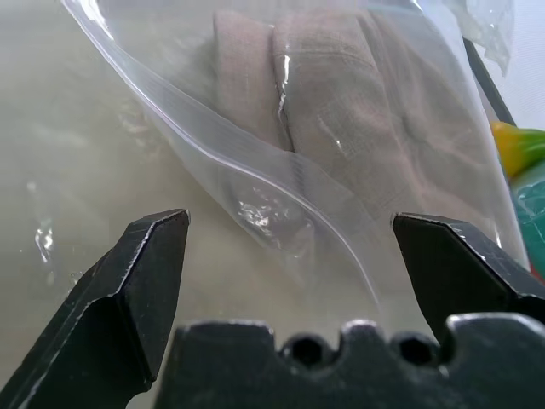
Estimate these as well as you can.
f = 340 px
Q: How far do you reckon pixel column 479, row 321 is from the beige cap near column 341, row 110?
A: 12.1 cm
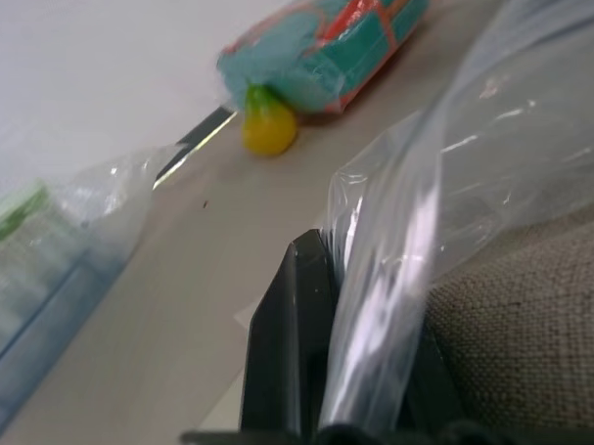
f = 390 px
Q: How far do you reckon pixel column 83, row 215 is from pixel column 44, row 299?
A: 7.8 cm
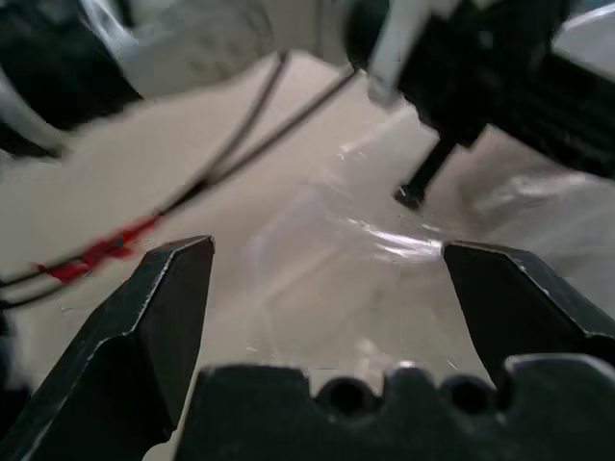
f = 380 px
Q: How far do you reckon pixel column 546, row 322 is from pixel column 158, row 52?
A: 17.4 cm
